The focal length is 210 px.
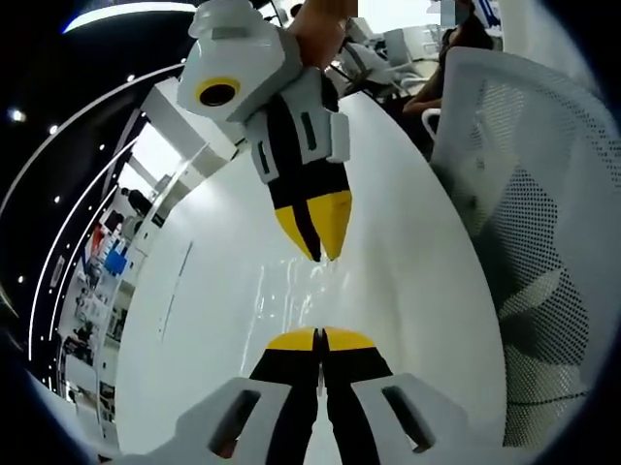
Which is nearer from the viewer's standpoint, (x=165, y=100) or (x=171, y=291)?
(x=171, y=291)

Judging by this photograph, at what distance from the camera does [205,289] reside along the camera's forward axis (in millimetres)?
349

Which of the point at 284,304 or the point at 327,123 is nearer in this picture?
the point at 327,123

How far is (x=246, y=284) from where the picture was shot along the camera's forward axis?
0.295 m

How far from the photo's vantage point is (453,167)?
0.702 feet

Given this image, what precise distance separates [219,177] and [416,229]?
783 millimetres

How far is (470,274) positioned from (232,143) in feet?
16.077

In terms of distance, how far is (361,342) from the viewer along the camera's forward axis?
87 mm

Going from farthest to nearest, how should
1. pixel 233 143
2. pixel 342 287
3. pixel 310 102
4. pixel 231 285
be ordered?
1. pixel 233 143
2. pixel 231 285
3. pixel 342 287
4. pixel 310 102

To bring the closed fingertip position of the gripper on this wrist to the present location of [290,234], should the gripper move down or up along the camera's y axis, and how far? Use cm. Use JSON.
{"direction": "up", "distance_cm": 5.0}

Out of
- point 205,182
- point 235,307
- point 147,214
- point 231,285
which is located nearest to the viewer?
point 235,307

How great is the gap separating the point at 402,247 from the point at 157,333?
57.6 cm

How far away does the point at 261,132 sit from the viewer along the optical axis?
0.470ft

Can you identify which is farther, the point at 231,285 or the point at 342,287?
the point at 231,285

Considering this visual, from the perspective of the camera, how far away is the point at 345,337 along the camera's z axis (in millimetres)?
93

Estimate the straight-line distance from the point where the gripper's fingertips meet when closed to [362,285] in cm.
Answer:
9.5

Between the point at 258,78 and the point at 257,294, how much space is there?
0.257 metres

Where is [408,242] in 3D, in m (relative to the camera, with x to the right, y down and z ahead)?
(0.099, 0.009, 0.205)

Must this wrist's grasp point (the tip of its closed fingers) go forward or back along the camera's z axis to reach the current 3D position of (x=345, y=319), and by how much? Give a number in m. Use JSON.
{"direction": "forward", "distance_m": 0.067}

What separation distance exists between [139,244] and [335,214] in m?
2.569

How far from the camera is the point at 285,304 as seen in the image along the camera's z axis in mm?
239

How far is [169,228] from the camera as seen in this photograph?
828 millimetres

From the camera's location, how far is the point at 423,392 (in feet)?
0.146

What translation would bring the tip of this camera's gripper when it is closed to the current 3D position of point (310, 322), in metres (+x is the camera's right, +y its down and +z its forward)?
(-0.004, 0.045, 0.084)

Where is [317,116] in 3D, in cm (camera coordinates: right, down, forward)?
(0.1, -7.4, 11.5)

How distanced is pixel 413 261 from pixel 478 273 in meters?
0.070

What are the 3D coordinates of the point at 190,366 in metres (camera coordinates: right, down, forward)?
(-0.216, 0.228, 0.249)
